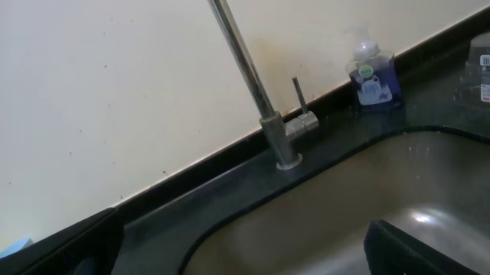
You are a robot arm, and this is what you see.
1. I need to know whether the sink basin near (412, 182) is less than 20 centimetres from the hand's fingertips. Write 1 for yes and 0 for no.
0
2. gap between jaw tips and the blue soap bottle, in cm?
about 30 centimetres
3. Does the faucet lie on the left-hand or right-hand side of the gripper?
right
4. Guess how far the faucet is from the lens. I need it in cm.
about 32 centimetres
